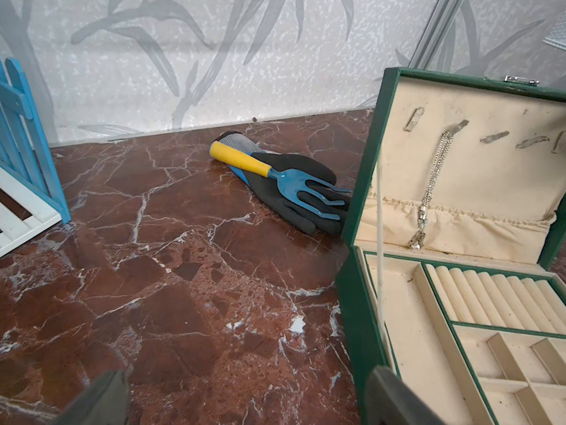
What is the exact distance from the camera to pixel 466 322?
1.003 ft

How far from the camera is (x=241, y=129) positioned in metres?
0.56

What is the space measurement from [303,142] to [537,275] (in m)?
0.37

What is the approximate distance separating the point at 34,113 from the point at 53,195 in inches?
3.87

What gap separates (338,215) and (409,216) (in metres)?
0.10

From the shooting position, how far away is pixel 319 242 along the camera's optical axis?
0.41 meters

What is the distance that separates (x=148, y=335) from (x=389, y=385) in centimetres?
24.7

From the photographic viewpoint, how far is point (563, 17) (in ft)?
1.80

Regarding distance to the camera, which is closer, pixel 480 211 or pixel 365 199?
pixel 365 199

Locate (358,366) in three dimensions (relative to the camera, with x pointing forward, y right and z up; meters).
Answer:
(0.289, 0.066, -0.131)

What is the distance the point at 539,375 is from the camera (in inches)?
11.66

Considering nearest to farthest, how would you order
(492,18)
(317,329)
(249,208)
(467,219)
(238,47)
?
(317,329) < (467,219) < (249,208) < (238,47) < (492,18)

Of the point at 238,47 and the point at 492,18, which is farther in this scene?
the point at 492,18

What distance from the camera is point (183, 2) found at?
44.0 cm

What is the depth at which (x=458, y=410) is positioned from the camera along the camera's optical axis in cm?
25.3

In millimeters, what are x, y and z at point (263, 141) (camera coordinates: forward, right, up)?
(550, -38, 120)

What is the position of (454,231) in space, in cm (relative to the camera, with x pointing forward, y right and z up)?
(35.8, 18.2, -1.9)

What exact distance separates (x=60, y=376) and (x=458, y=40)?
2.975ft

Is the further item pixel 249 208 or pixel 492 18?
pixel 492 18

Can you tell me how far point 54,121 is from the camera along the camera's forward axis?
1.401 feet

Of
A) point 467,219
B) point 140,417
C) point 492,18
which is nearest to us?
point 140,417

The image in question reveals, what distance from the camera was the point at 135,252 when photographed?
0.33 meters

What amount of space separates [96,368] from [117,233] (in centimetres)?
14.5
